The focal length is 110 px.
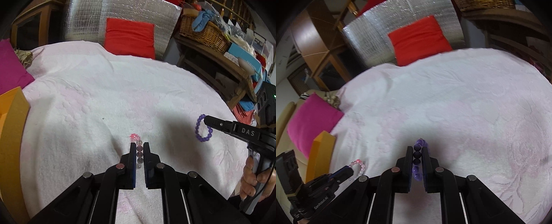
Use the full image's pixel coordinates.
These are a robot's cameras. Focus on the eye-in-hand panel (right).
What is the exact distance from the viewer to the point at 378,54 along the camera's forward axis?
32.12 inches

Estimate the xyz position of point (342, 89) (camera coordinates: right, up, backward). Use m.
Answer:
(-0.527, 0.234, -0.611)

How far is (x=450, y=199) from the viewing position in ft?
0.144

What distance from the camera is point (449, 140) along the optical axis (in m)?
0.175

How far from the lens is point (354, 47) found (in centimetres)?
70.6

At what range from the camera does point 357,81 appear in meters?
0.572

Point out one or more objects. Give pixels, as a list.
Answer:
- magenta cushion [314,119]
- purple bead bracelet [417,156]

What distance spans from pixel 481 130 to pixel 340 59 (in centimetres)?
108.5

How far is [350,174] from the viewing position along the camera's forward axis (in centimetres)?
15.8

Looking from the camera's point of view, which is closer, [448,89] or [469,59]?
[448,89]

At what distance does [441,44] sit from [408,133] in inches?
26.40

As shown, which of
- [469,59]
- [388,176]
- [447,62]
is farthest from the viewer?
[447,62]

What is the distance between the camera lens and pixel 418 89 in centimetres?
31.2

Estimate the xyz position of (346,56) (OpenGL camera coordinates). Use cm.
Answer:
(-65.6, 62.1, -71.6)

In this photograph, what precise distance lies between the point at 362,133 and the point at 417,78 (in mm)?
271

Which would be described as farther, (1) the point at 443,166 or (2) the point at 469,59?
(2) the point at 469,59

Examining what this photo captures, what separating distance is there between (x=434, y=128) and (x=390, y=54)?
3.049 feet

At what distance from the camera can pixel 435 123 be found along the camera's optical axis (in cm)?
20.9
